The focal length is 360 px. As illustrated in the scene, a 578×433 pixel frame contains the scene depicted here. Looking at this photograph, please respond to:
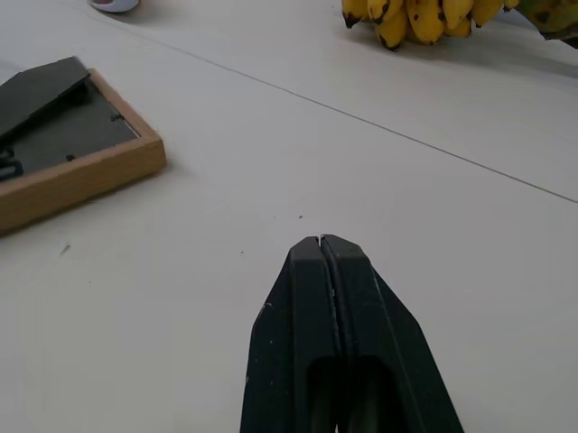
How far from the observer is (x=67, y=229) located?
201 millimetres

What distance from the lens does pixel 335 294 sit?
0.223 feet

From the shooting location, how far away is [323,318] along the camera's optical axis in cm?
6.4

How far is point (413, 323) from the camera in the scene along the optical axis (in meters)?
0.064

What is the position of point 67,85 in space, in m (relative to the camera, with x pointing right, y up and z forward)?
(-0.164, 0.097, 0.260)

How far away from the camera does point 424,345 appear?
0.203 feet

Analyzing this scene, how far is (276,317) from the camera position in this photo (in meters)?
0.067

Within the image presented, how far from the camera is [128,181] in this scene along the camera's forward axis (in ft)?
0.749

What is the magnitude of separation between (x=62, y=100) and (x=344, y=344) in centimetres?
29.3

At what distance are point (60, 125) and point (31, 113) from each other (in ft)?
0.062

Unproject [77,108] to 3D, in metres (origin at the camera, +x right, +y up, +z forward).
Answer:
(-0.155, 0.079, 0.258)

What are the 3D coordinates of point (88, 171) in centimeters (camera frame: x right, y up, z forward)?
(-11.8, 2.6, 21.0)

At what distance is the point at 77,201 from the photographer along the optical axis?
0.703 ft

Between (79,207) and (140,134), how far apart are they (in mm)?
60

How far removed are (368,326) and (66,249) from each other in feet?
0.619

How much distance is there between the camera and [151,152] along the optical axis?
0.228m
